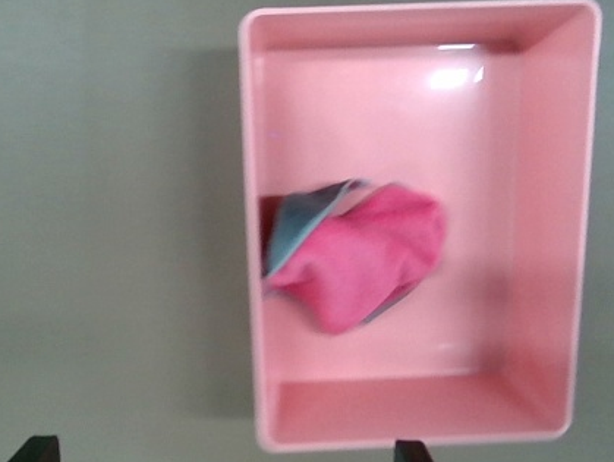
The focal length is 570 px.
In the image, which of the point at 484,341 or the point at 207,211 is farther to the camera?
the point at 484,341

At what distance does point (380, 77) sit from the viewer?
1.597 ft

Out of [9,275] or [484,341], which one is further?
[484,341]

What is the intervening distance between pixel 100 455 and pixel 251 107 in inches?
14.27

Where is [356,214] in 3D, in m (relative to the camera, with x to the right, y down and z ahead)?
(0.042, -0.014, 0.496)

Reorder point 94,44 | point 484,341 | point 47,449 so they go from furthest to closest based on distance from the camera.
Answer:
1. point 484,341
2. point 94,44
3. point 47,449

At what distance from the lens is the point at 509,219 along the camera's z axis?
51.6 centimetres

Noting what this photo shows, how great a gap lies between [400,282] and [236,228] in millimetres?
150

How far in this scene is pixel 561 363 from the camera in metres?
0.448

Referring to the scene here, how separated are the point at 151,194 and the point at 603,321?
1.399 feet

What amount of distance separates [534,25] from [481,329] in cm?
26.3

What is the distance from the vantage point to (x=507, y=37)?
469 mm

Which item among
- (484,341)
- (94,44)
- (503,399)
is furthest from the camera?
(484,341)

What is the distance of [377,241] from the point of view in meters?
0.477

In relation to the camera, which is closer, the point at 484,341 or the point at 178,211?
the point at 178,211

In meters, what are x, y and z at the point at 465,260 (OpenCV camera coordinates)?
(0.142, 0.027, 0.521)

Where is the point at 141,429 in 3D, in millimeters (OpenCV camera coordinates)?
(-157, 187, 521)

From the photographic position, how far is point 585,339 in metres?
0.538

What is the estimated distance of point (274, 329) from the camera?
518 millimetres

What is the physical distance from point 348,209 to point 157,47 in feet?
0.692

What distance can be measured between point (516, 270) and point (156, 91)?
353 millimetres

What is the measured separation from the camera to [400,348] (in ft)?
1.740

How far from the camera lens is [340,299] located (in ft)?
1.593
